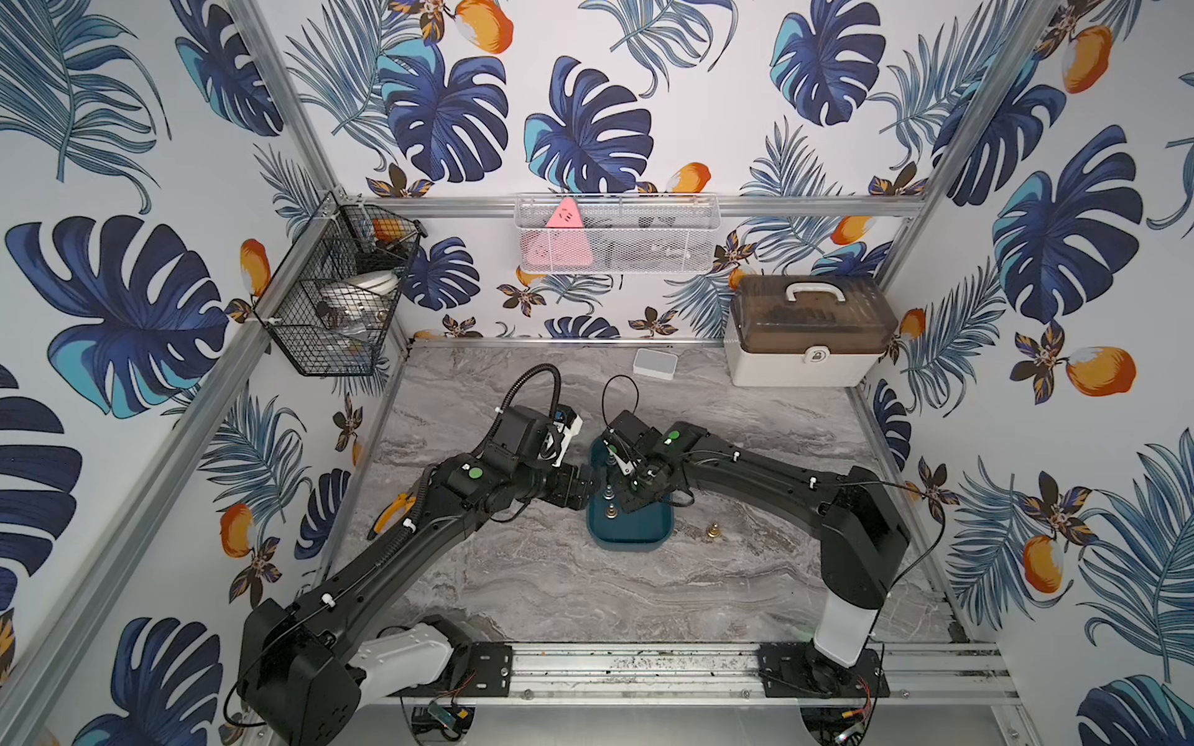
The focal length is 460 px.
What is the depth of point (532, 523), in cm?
92.7
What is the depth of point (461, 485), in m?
0.538
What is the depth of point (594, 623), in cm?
81.3
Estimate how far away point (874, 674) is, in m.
0.754
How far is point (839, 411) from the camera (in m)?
1.112
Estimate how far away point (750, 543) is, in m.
0.904
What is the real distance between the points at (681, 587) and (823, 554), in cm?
42.0
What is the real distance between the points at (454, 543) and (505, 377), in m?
0.689
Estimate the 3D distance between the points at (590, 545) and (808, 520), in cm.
48.9
